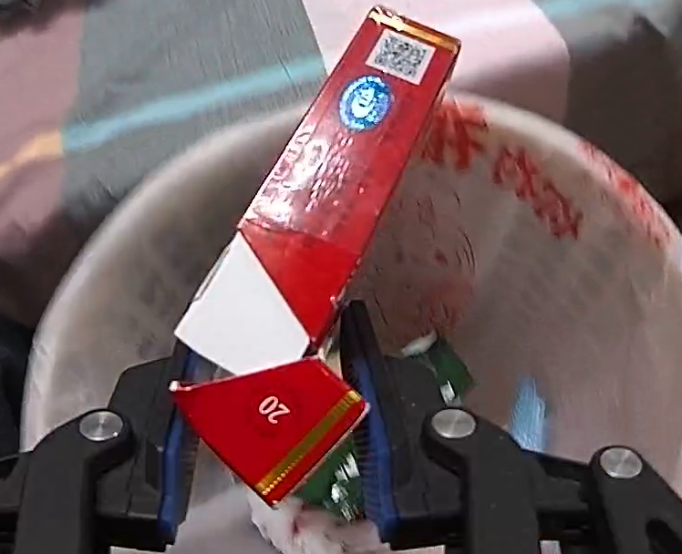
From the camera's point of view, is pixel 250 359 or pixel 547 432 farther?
pixel 547 432

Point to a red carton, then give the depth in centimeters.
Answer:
(344, 179), 10.0 centimeters

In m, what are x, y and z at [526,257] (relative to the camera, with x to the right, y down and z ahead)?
(0.097, -0.008, 0.284)

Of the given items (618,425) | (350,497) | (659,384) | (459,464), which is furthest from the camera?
(350,497)

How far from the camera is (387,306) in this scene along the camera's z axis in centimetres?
34.7

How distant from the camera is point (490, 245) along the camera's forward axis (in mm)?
293

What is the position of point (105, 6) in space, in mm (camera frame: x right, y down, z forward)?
(-172, -194, 350)

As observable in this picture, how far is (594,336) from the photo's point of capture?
0.864ft

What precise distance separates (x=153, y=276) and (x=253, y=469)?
0.20 m

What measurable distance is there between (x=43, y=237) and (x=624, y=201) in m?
0.28

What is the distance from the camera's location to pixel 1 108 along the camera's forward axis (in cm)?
31.4

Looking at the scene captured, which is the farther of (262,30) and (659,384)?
(262,30)

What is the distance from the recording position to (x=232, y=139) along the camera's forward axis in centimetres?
25.8

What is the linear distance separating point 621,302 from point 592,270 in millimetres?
23

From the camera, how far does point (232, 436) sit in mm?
83

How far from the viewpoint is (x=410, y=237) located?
31.1cm

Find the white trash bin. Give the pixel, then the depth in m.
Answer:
(635, 316), 0.226 m

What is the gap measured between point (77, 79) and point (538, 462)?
13.49 inches

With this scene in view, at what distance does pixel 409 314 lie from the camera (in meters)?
0.35
